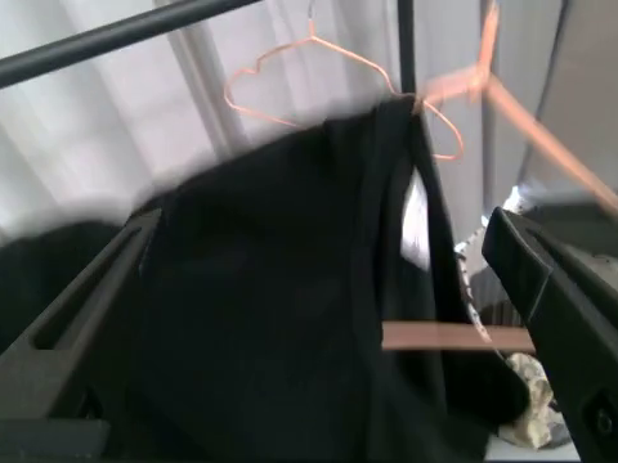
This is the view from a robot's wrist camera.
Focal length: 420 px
Q1. Tell me how far into the scene the surface at <362, 59> sits, measured from the camera.
A1. 109.6 cm

Q2. Camera-to-surface at <85, 93> range?
A2. 84.8 cm

Q3. What depth does the camera see the surface at <81, 183> at?
A3. 92.6 cm

Q4. Is the surface at <93, 125> out past 200 cm from the camera?
A4. no

Q5. Is it the surface at <27, 104> or the surface at <325, 22> that's farther from the camera?
A5. the surface at <325, 22>

Q6. Please compute the straight-line distance between the surface at <81, 183> and the surface at <304, 107>.
A6. 56.8 cm

Q7. In this picture, how far from the camera is the surface at <304, 107>?
A7. 108.7 cm

Q8. Quick check: how far is the surface at <325, 22> from the surface at <362, 59>?
A8. 14.4 cm

